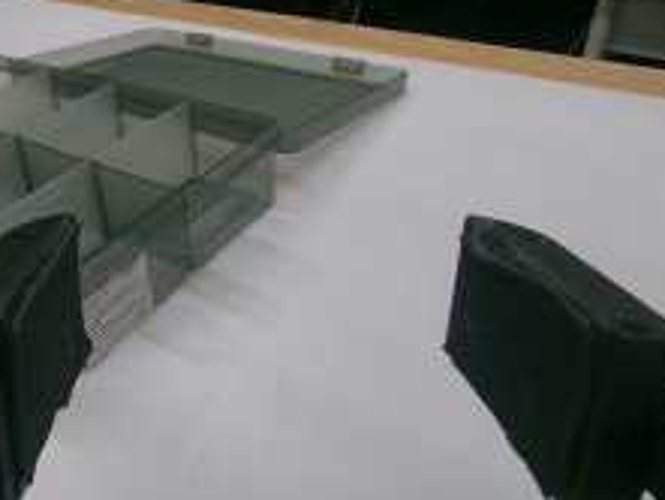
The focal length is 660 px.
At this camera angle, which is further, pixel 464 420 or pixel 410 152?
pixel 410 152

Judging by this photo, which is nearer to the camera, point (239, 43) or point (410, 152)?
point (410, 152)

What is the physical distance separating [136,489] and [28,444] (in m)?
0.12

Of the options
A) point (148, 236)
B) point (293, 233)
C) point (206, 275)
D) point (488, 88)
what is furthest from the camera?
point (488, 88)

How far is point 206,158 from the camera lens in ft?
1.01

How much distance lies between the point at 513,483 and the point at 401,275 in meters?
0.09

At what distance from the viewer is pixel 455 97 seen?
39.3 centimetres

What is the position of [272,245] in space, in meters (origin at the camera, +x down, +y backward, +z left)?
(-0.002, -0.276, 0.026)

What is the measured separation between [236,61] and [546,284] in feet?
1.25

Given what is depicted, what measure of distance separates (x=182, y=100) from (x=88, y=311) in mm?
130

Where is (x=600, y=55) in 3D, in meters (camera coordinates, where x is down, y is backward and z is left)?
(-0.448, -1.629, -0.603)

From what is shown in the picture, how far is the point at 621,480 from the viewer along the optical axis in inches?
3.17

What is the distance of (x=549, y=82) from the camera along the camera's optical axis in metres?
0.41

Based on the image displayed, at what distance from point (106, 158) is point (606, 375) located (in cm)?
22.4

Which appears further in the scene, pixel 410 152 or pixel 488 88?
pixel 488 88

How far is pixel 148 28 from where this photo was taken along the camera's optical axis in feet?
1.65

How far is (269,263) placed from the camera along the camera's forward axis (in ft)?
0.87

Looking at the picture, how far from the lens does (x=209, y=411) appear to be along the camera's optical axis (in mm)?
206

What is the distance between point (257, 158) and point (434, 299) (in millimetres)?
90

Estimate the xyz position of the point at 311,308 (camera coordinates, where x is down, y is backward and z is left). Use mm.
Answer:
(22, -246, 9)

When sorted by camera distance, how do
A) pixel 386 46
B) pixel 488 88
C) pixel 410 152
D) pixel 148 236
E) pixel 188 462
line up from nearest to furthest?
pixel 188 462 → pixel 148 236 → pixel 410 152 → pixel 488 88 → pixel 386 46

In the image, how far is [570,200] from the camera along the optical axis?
1.014 feet

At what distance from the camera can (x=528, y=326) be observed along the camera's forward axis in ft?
0.29
